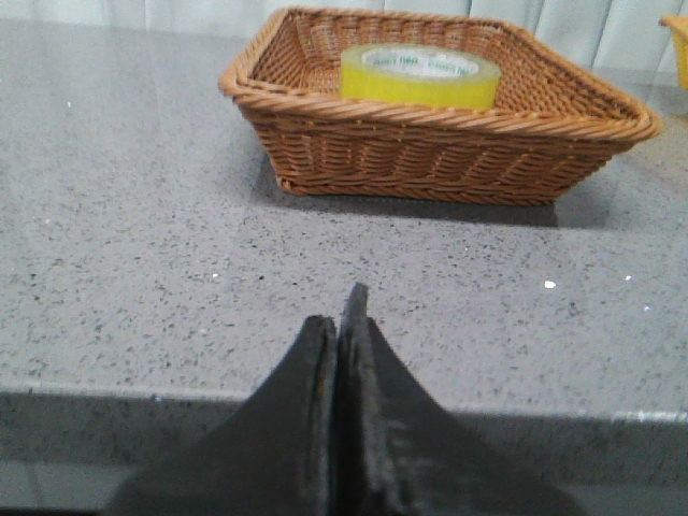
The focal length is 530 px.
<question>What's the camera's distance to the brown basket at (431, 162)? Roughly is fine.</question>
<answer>29 cm</answer>
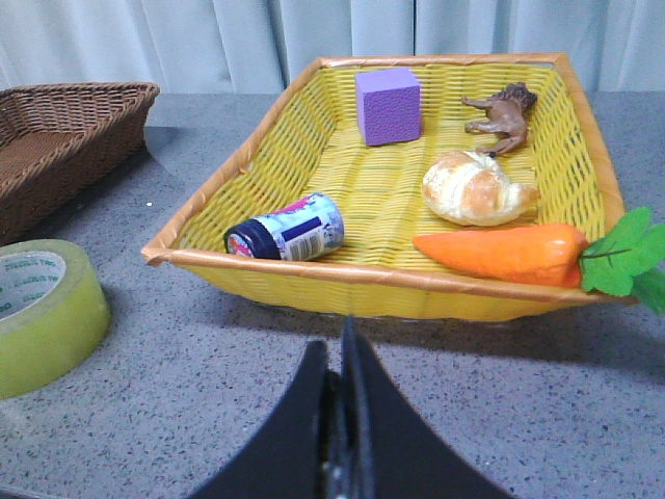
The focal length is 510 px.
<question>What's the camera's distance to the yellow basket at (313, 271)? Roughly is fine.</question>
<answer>30 cm</answer>
